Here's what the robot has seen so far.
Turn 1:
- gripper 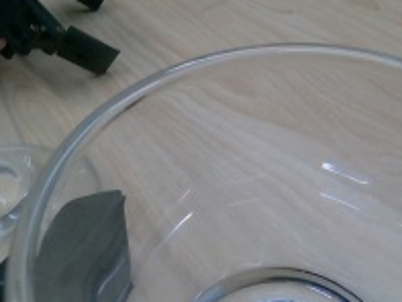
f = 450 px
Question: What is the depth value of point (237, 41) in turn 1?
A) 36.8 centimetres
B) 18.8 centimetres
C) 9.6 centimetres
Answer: A) 36.8 centimetres

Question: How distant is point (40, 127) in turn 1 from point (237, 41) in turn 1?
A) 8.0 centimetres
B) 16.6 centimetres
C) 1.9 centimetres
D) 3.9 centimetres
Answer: B) 16.6 centimetres

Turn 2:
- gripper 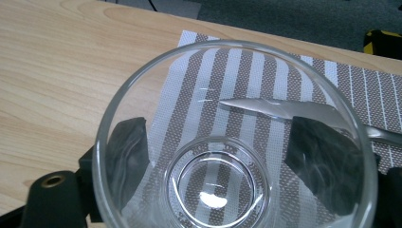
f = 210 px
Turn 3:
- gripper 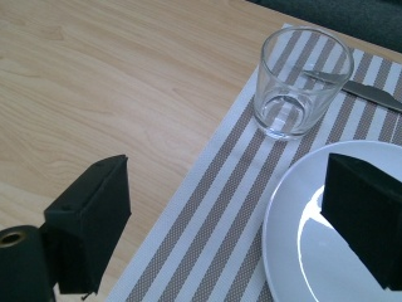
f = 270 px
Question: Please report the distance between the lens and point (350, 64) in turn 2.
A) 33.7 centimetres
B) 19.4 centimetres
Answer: B) 19.4 centimetres

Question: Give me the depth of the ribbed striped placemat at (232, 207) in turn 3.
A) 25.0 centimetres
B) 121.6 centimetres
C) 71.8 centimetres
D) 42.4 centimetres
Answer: A) 25.0 centimetres

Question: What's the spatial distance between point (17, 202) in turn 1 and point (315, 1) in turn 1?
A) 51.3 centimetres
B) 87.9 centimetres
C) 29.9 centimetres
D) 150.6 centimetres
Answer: C) 29.9 centimetres

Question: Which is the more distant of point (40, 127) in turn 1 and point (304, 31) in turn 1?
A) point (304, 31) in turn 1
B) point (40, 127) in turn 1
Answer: A) point (304, 31) in turn 1

